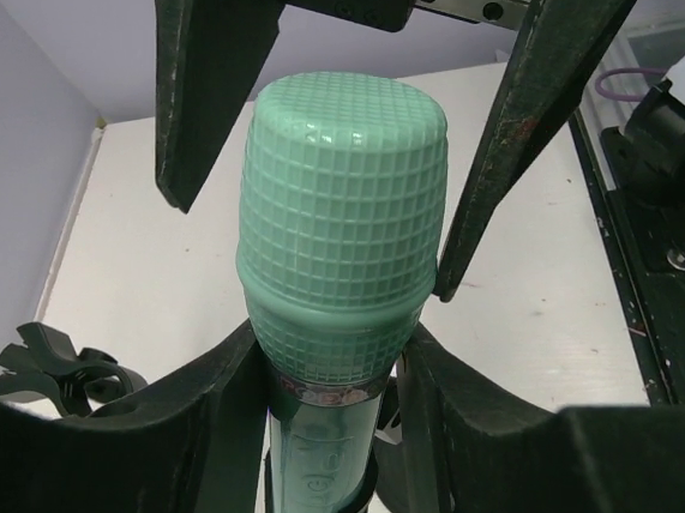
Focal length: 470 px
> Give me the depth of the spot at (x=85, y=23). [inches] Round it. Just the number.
27
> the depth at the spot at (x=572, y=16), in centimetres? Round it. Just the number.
8
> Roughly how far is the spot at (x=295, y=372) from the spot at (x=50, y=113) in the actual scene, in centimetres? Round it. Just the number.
78
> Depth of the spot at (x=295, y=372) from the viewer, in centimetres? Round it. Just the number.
11
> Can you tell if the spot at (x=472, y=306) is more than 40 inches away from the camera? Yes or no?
No
